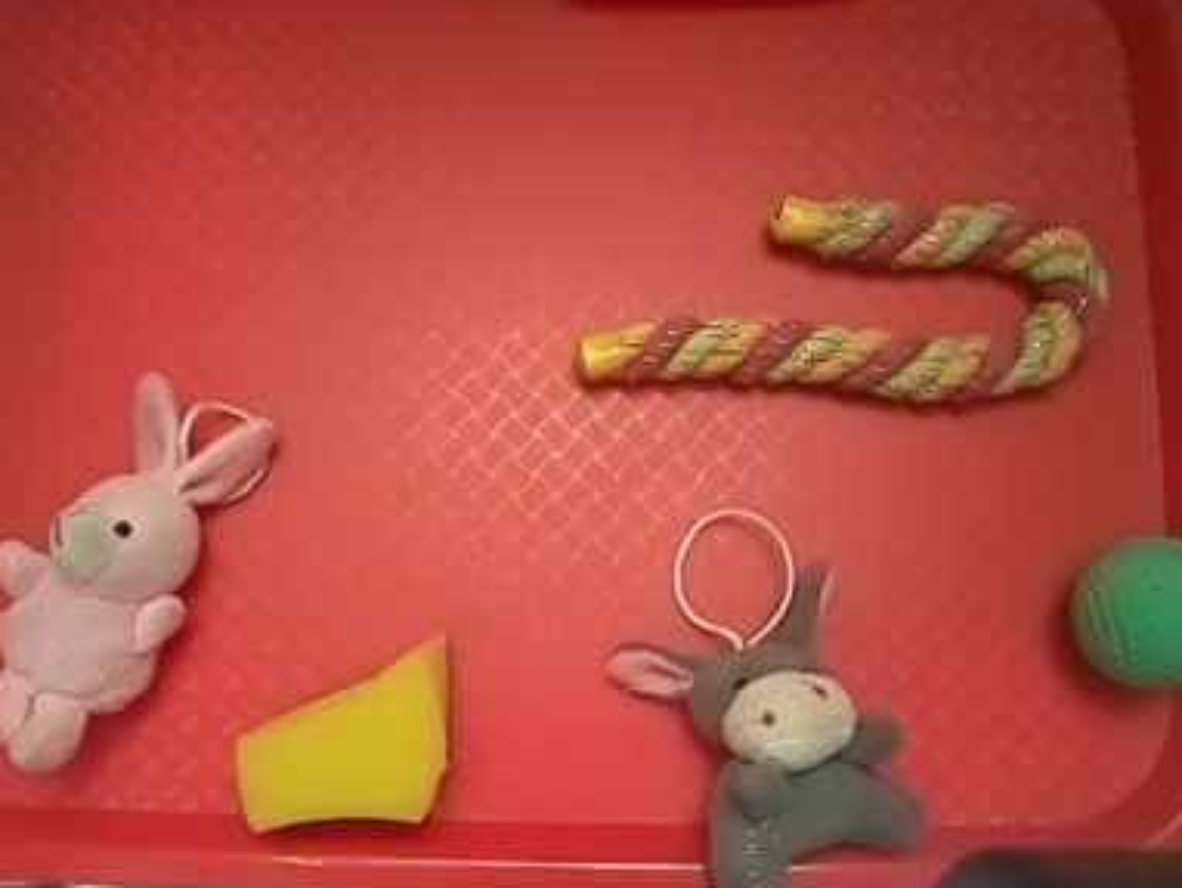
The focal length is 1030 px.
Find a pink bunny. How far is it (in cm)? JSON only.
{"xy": [109, 570], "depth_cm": 26.2}
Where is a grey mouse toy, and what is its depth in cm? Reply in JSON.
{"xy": [793, 741], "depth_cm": 24.3}
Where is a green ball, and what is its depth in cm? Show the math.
Pixel: (1155, 607)
Endpoints: (1155, 536), (1155, 691)
Apparent span = 691 - 536 = 155 px
Actual span ~ 4.0 cm
Depth = focal length * actual span / apparent span = 1030 * 4.0 / 155 = 26.6 cm
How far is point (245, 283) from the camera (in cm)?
29.2
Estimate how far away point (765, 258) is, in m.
0.291
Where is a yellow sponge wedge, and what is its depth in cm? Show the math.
Pixel: (354, 747)
Endpoints: (236, 743), (446, 727)
Apparent span = sqrt((446 - 236)**2 + (743 - 727)**2) = 211 px
Actual span ~ 5.4 cm
Depth = focal length * actual span / apparent span = 1030 * 5.4 / 211 = 26.4 cm
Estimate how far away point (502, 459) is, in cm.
28.6
